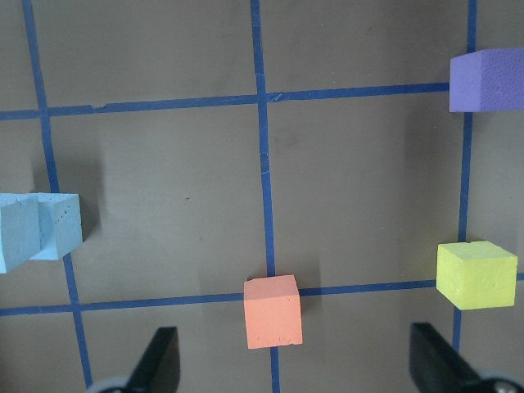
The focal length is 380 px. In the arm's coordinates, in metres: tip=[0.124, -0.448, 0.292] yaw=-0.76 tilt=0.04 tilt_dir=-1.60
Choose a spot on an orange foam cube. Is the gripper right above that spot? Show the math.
Orange foam cube: pixel (272, 299)
Going straight down, the gripper lands at: (268, 211)
Gap right in the image ≈ 0.001 m
Gap up in the image ≈ -0.087 m
Image right, in the arm's axes = (cos(yaw), sin(yaw)) = (cos(-0.76), sin(-0.76)) = (0.725, -0.689)
Image up, in the arm's axes = (-sin(yaw), cos(yaw)) = (0.689, 0.725)
Move = gap right × image right + gap up × image up = 0.001 × (0.725, -0.689) + (-0.087) × (0.689, 0.725) = (-0.059, -0.064) m
New position = tip + move = (0.124, -0.448) + (-0.059, -0.064) = (0.065, -0.512) m
Length of the move = √((-0.059)² + (-0.064)²) = 0.087 m
Lined up (within 0.02 m)? 0.087 ≥ 0.02, so no
